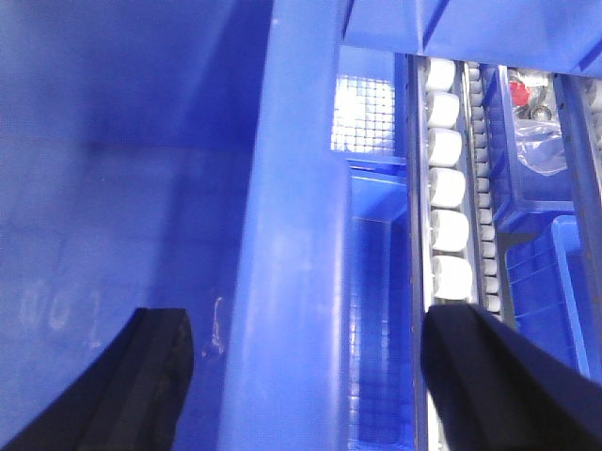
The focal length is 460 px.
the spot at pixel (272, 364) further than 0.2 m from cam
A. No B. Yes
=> A.
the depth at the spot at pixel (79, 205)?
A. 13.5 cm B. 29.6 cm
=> B.
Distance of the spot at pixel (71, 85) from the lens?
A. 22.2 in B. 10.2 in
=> B.
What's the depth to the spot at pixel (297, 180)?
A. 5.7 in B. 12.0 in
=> A.
